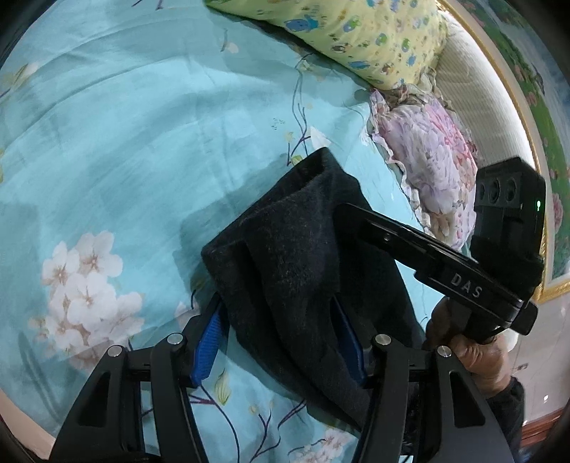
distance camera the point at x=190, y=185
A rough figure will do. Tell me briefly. The point at x=190, y=185 is at a depth of 10 centimeters.
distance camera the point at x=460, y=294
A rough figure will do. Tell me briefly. The point at x=460, y=294 is at a depth of 8 centimeters.
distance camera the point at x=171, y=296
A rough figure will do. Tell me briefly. The point at x=171, y=296 is at a depth of 9 centimeters.
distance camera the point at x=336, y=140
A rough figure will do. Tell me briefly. The point at x=336, y=140 is at a depth of 20 centimeters.
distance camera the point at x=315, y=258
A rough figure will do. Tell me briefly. The point at x=315, y=258 is at a depth of 11 centimeters.
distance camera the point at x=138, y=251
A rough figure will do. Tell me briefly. The point at x=138, y=251 is at a depth of 8 centimeters.
